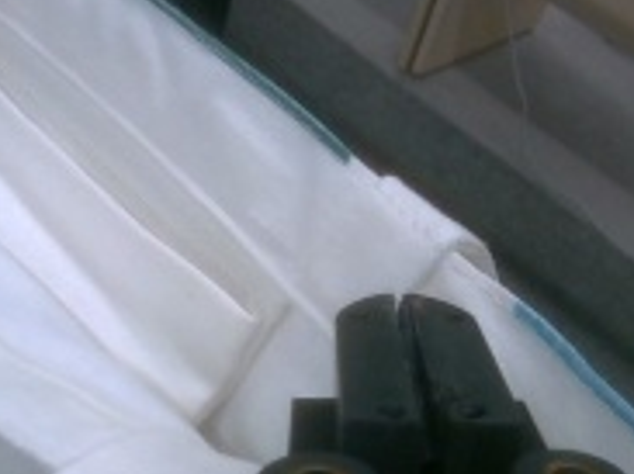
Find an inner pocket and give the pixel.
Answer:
(64, 219)

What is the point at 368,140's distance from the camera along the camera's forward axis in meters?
1.850

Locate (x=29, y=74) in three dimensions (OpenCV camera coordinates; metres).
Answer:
(-0.070, -0.039, 0.188)

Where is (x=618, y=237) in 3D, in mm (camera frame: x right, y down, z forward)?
(758, 2, 1887)

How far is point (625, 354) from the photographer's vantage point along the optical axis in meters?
1.616

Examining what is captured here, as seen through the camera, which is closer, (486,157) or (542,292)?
(542,292)

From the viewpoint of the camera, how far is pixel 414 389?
0.081 metres

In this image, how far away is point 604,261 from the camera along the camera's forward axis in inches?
71.40

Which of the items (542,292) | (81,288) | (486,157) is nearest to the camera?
(81,288)

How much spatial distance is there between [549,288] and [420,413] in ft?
5.599

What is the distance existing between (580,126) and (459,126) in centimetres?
40.2

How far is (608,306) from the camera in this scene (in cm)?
170.9

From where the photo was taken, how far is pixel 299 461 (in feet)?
0.233

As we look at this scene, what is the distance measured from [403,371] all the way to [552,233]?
1.840 metres

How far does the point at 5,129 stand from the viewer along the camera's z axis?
189 mm

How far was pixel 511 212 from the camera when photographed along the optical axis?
1.852 meters

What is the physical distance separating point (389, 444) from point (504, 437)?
0.011 m
